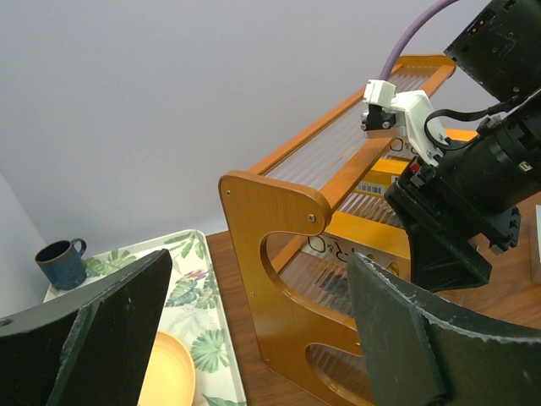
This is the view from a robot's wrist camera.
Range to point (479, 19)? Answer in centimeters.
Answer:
19.5 centimeters.
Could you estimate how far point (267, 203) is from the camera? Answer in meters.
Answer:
It's about 0.272 meters away.
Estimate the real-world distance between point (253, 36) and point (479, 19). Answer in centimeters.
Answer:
The distance is about 46.4 centimeters.
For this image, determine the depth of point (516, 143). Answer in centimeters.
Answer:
Point (516, 143) sits about 21.1 centimeters away.
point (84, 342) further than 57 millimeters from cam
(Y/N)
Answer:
Y
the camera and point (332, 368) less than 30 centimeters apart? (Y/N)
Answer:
N
